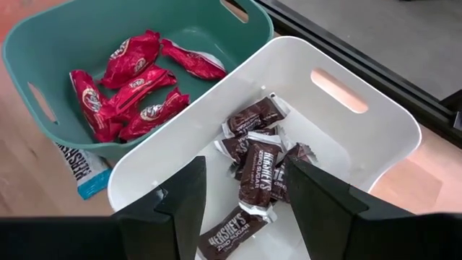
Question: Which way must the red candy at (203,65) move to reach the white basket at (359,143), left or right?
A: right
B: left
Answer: A

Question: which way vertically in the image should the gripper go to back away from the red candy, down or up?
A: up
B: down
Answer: B

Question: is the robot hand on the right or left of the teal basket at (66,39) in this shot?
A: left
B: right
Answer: B

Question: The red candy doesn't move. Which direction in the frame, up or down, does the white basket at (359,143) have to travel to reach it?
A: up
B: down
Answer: A

